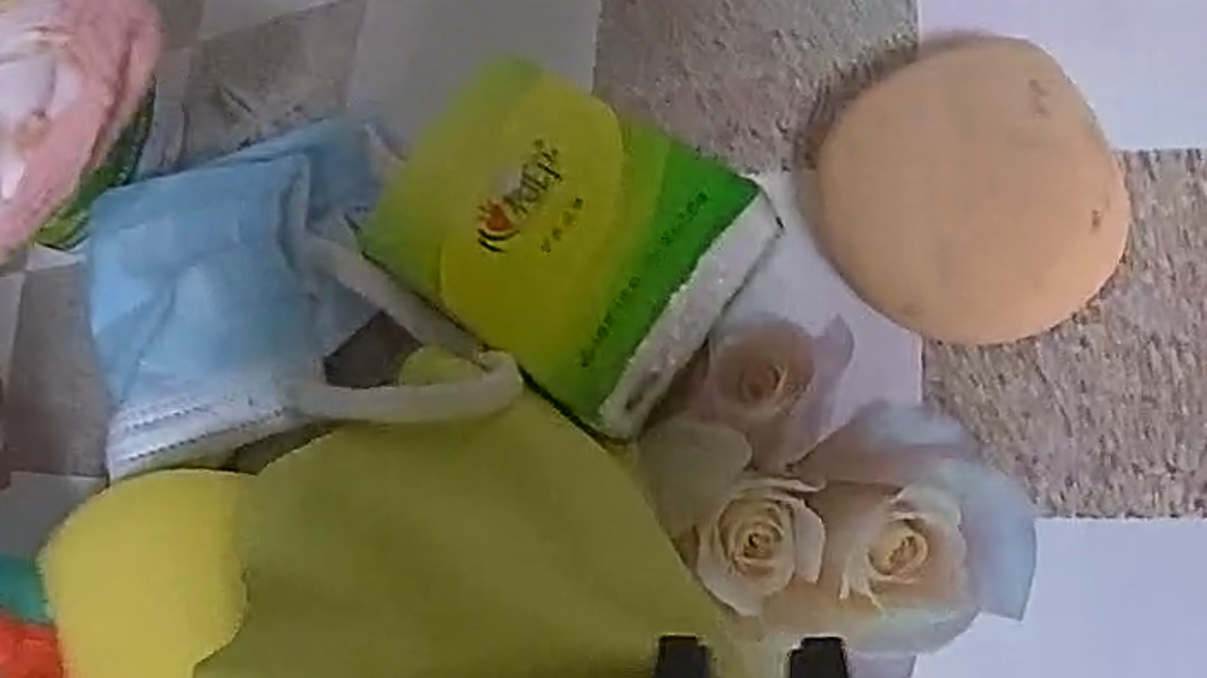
**Question:** If you flipped this picture across its horizontal axis, on which side of the round tan sponge would the green packet at (589, 243) be: left or right?
**Answer:** Left

**Question:** If I nudge the round tan sponge away from the green packet at (589, 243), which way does it travel in the photo, right or left?
**Answer:** Right

